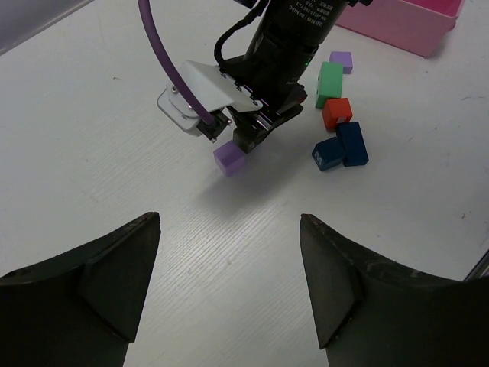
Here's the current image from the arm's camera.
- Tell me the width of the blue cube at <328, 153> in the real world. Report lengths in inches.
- approx. 1.4 inches
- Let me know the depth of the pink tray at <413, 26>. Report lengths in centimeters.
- approx. 43.0 centimeters
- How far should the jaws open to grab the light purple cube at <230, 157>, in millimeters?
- approx. 34 millimeters
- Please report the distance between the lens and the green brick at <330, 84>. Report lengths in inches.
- approx. 16.3 inches
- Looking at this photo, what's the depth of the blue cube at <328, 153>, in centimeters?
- approx. 37.9 centimeters
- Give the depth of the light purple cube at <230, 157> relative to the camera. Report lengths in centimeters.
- approx. 37.8 centimeters
